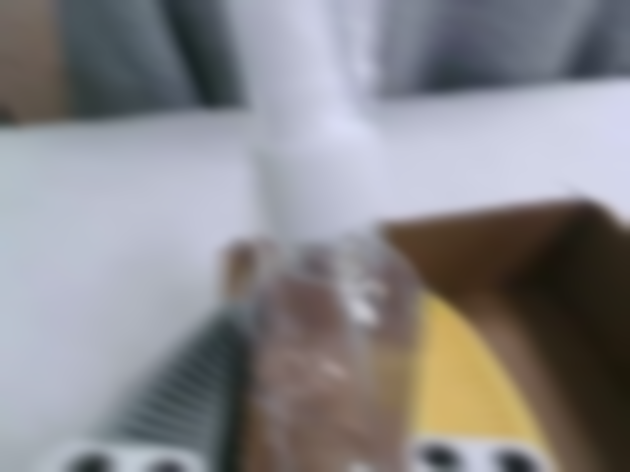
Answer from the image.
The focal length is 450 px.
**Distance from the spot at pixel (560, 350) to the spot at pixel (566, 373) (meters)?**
0.011

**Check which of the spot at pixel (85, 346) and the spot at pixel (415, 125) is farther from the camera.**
spot at pixel (415, 125)

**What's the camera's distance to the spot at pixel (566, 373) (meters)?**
0.193

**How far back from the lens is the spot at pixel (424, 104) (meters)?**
0.361

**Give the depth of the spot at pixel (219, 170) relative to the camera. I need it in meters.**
0.322

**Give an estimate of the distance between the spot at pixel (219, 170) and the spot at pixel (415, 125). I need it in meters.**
0.152

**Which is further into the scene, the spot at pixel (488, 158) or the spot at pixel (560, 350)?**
spot at pixel (488, 158)

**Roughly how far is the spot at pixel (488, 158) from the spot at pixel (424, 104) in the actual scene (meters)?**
0.079

